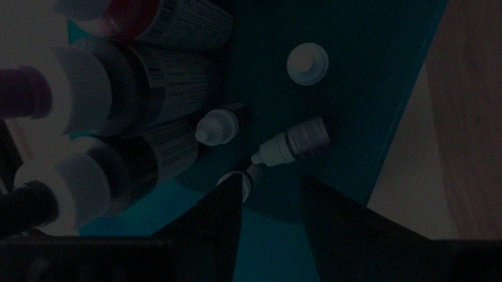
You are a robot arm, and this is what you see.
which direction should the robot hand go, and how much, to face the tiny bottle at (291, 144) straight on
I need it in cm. Right 1.1 cm / up 0.9 cm.
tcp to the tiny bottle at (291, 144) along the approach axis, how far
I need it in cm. ~3.0 cm.
